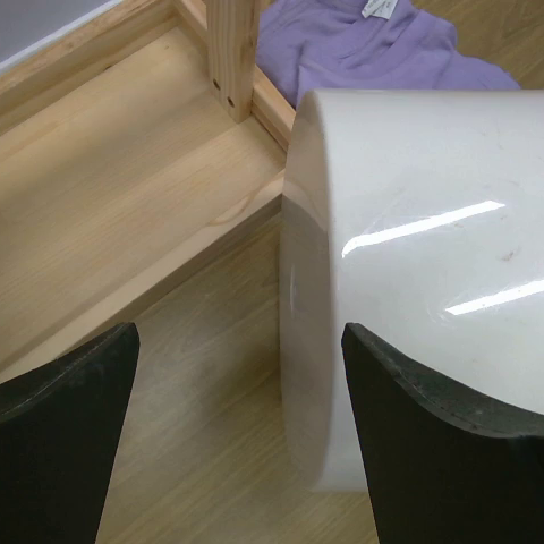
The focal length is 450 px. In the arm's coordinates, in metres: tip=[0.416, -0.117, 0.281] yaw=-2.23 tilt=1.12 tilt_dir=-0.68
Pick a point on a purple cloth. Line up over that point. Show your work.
Purple cloth: pixel (316, 44)
Spot straight below the gripper: (238, 368)
Error right in the image ≈ 0.073 m
Error up in the image ≈ 0.308 m
Image right, in the arm's axes = (cos(yaw), sin(yaw)) = (cos(-2.23), sin(-2.23)) = (-0.612, -0.790)
Image up, in the arm's axes = (-sin(yaw), cos(yaw)) = (0.790, -0.612)
Move = error right × image right + error up × image up = 0.073 × (-0.612, -0.790) + 0.308 × (0.790, -0.612) = (0.199, -0.246) m
Target = tip + move = (0.416, -0.117) + (0.199, -0.246) = (0.615, -0.363) m
Length of the move = √(0.199² + (-0.246)²) = 0.316 m
Lined up to begin with (within 0.02 m)? 0.316 ≥ 0.02, so no
